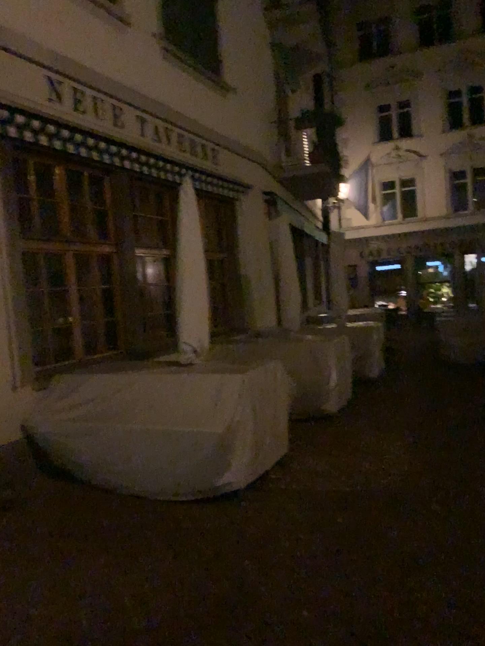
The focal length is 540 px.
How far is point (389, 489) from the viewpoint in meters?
4.00

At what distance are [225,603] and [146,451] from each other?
1361 mm

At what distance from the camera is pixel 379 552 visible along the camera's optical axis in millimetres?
3088

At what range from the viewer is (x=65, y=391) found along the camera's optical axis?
14.2 feet

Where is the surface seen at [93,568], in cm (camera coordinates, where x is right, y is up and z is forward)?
(-81, -139, 295)

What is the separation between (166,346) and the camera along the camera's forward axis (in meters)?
4.85

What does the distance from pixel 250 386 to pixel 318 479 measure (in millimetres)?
957

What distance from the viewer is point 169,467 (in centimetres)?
372

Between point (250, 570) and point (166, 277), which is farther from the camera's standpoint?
point (166, 277)

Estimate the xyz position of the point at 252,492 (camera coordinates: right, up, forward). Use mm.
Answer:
(83, -1308, 3984)

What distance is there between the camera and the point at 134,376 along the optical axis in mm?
4277

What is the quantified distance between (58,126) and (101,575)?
3.56m

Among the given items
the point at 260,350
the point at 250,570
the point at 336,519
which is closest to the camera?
the point at 250,570

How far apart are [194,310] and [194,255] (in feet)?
1.48

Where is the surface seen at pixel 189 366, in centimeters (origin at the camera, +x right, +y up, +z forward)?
(-41, -39, 423)

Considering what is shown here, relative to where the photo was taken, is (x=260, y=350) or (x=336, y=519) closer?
(x=336, y=519)

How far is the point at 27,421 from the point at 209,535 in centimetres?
187

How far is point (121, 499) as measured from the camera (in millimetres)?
3887

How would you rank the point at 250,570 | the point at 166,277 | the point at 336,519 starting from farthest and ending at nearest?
the point at 166,277 → the point at 336,519 → the point at 250,570

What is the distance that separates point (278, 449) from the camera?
4551 mm

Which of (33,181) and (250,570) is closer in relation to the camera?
(250,570)

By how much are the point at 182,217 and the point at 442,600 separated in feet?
10.1

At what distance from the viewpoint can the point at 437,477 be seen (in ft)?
13.9
